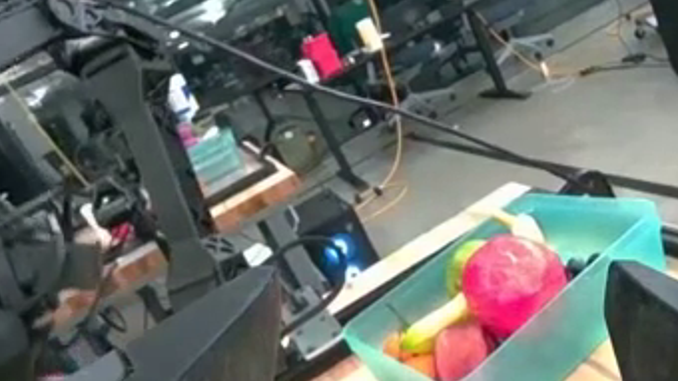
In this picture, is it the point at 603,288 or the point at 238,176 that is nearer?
the point at 603,288

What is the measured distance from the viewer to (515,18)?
188.66 inches

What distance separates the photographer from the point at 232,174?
1.887 m

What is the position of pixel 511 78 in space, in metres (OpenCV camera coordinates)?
(1.369, -0.883, 5.026)

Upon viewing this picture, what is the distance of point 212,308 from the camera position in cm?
8.9

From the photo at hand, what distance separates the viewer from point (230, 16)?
4783 mm

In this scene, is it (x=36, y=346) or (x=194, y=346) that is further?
(x=36, y=346)

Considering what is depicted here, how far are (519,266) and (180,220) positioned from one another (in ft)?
1.093

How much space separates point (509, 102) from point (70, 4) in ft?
14.216

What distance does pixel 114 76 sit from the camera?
0.651 metres

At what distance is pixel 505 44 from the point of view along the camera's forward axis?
4.942 m

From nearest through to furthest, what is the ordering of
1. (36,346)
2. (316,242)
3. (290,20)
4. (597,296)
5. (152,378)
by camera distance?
(152,378), (36,346), (597,296), (316,242), (290,20)

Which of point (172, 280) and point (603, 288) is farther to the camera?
point (172, 280)

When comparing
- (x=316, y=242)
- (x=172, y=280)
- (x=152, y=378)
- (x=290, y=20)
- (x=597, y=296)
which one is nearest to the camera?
(x=152, y=378)

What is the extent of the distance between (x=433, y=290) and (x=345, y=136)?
4344 mm

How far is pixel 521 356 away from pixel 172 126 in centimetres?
42.5

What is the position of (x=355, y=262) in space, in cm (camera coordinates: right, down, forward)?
(7.0, 26.8, 244.1)

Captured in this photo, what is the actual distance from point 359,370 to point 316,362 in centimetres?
5.3

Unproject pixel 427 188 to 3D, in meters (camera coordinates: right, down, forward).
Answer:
(0.528, -0.013, 3.782)

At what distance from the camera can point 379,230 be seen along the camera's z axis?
3.484 metres

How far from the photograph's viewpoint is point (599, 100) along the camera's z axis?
3756 millimetres

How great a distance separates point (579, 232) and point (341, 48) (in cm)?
423.7

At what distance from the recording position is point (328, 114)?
4.918 metres
